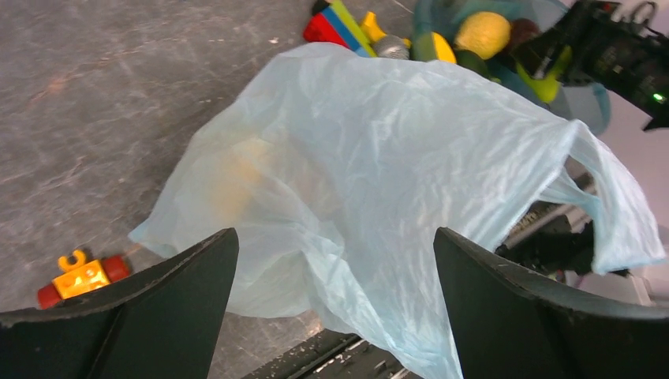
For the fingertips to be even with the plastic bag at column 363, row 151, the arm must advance 110 mm.
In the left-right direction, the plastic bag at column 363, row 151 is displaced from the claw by 20 mm to the right.
